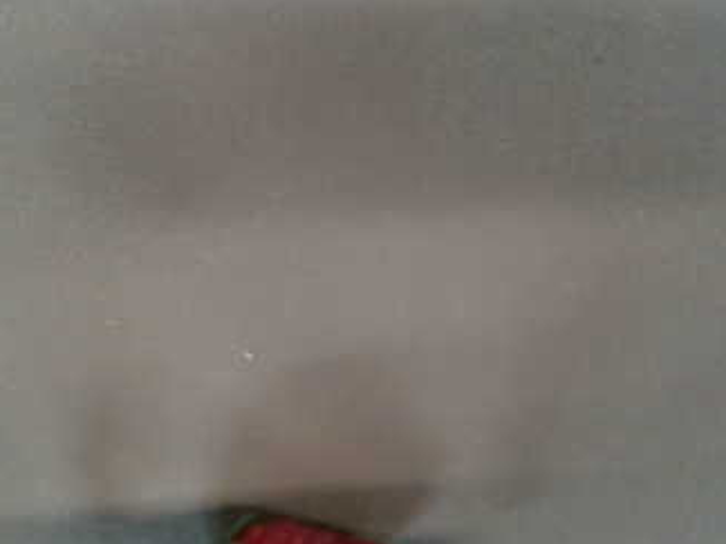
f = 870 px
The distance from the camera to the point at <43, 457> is 0.145 meters.
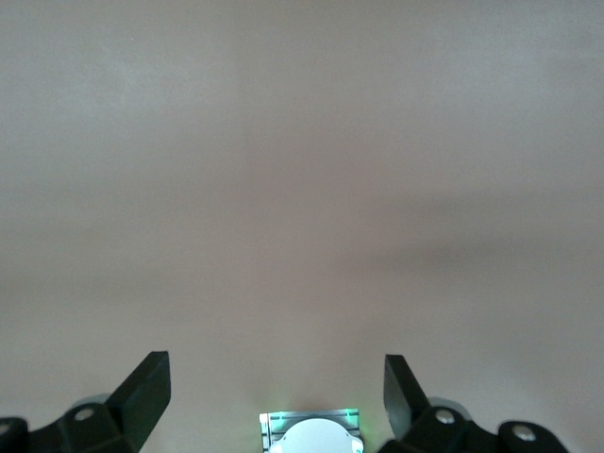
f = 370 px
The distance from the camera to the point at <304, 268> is 0.630 meters.
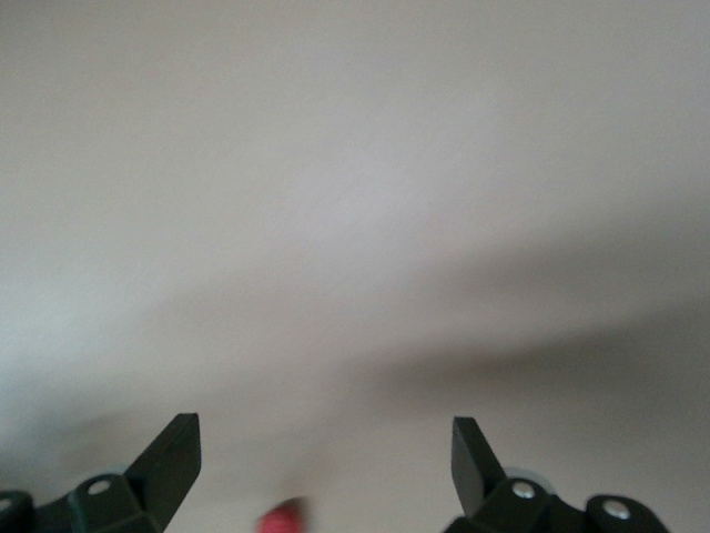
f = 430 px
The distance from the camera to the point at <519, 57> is 0.238 meters.
